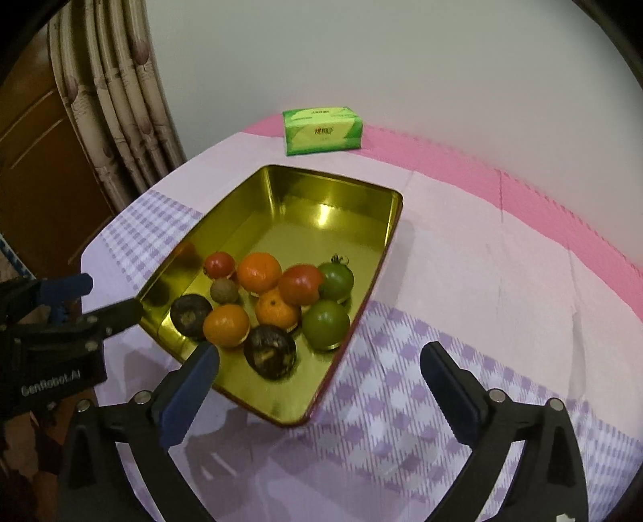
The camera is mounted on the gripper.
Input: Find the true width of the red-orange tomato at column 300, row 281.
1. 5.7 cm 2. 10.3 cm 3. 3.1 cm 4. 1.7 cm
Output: 3
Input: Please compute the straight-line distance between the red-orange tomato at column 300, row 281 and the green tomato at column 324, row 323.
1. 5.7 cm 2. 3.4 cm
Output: 2
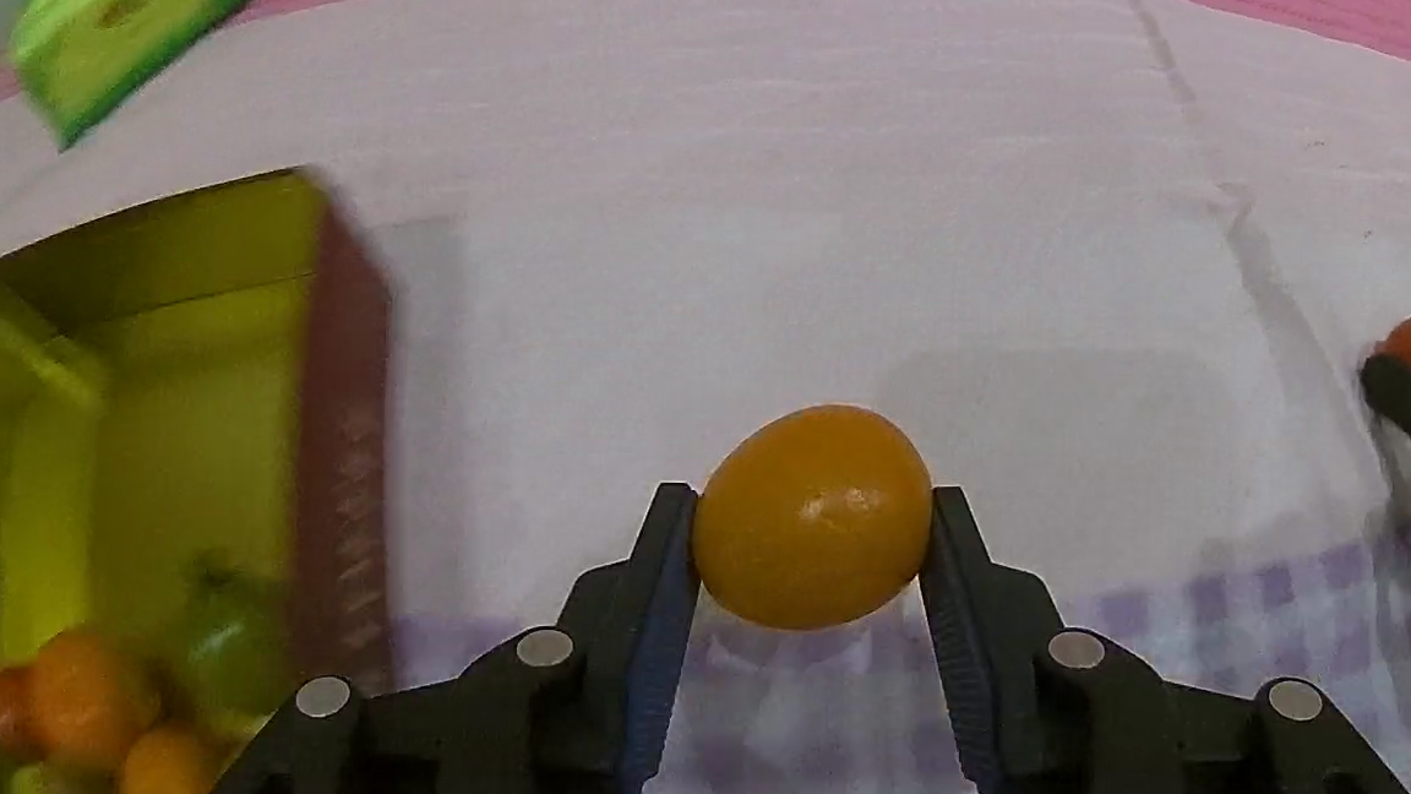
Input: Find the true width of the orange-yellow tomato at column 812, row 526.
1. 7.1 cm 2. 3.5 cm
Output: 2
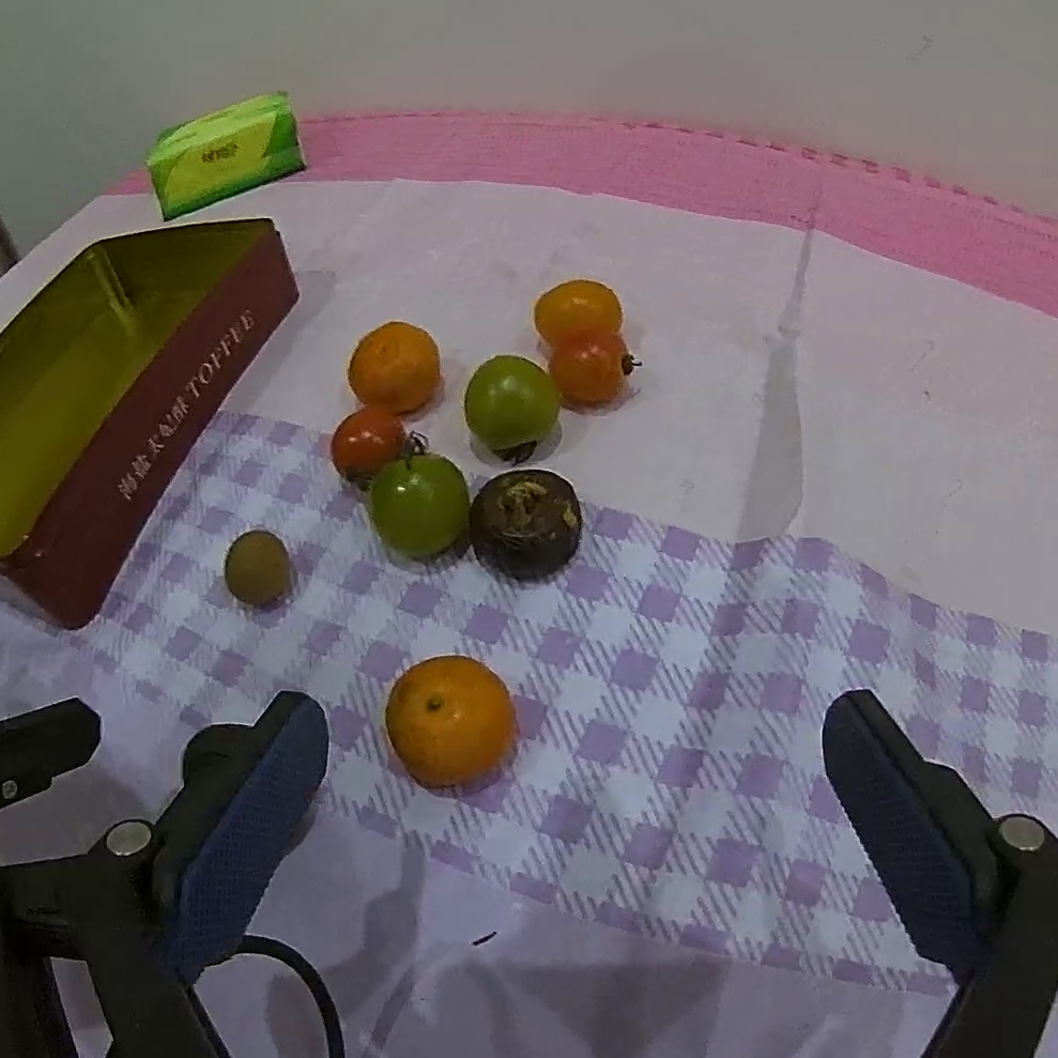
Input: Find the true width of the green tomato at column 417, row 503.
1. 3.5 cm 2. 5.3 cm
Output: 1
